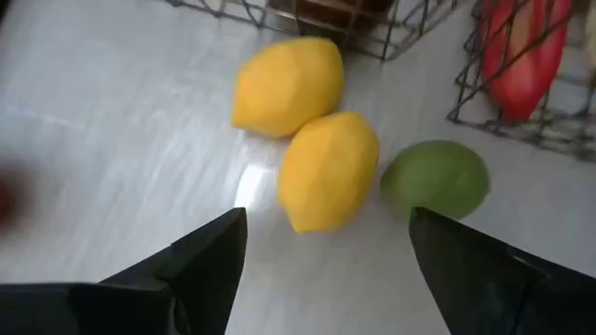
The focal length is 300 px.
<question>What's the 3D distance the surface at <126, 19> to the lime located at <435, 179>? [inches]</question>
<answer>8.8 inches</answer>
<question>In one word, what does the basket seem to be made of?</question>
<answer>Metal</answer>
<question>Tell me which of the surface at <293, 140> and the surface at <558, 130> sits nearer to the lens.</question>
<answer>the surface at <293, 140></answer>
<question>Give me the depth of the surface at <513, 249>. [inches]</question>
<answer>2.8 inches</answer>
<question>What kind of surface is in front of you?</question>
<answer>A smooth, light grey surface</answer>
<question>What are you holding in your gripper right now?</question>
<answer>Nothing, my gripper is open and empty.</answer>
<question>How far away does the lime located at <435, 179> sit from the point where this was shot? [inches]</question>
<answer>6.1 inches</answer>
